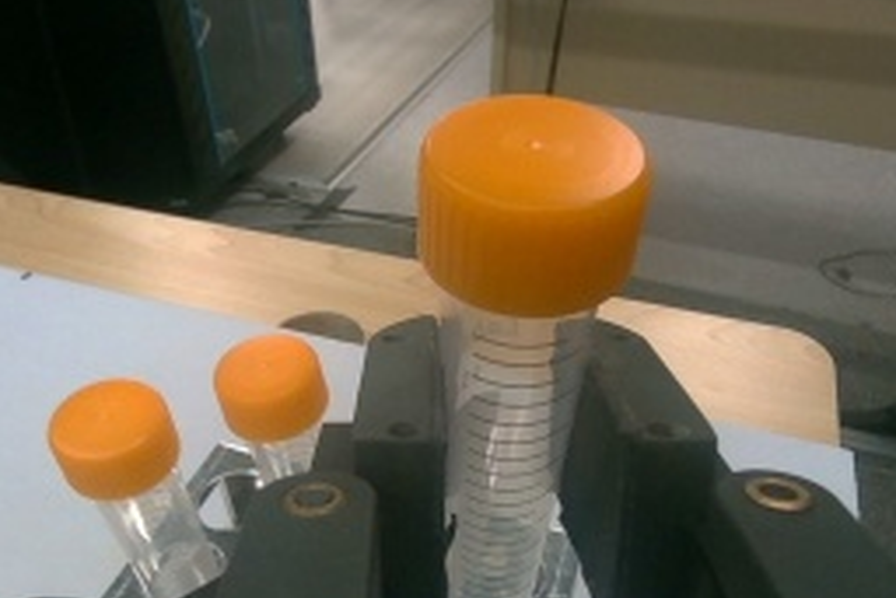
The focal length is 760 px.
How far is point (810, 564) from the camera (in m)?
0.062
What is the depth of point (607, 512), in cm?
8.1
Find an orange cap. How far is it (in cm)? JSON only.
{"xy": [533, 169], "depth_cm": 6.2}
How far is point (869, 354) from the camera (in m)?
1.424
